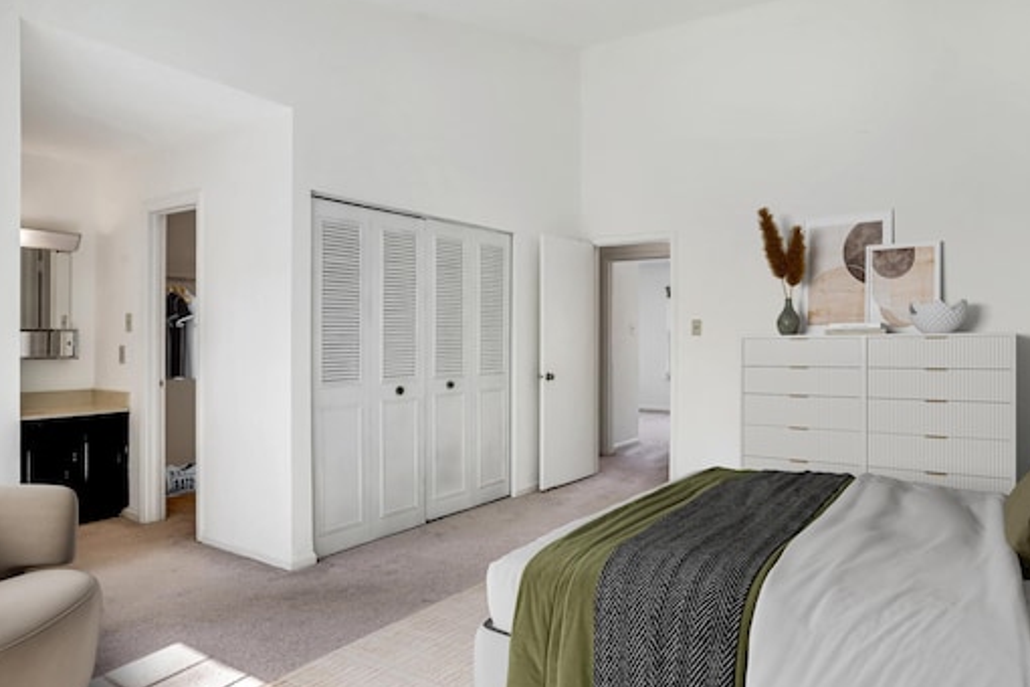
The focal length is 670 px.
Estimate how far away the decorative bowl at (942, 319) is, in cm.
387.6
